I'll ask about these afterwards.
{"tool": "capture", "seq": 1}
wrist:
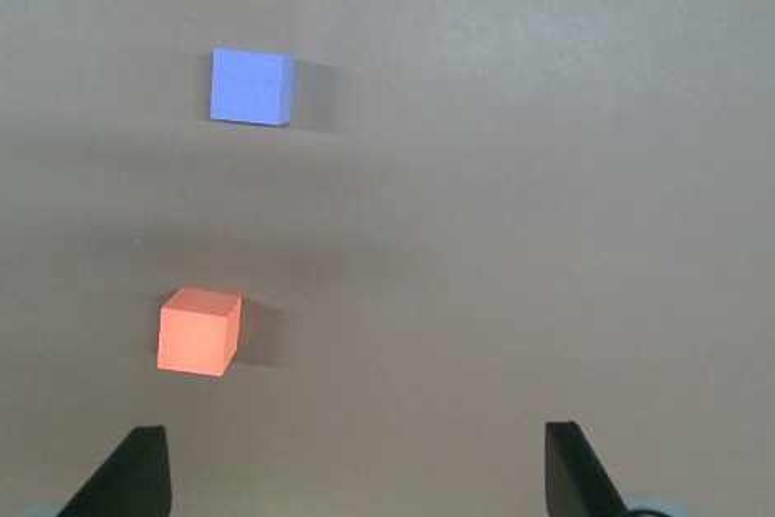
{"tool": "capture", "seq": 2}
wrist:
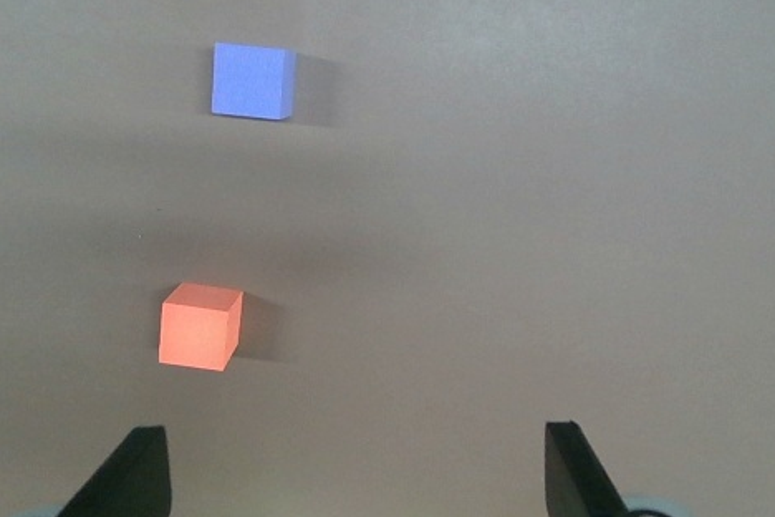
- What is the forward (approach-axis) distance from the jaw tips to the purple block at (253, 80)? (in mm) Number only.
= 405
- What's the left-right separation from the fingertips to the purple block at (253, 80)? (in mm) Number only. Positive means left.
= +111
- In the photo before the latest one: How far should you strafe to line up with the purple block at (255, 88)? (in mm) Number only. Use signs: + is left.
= +110
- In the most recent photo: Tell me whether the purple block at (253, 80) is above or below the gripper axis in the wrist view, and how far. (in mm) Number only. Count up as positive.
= +118
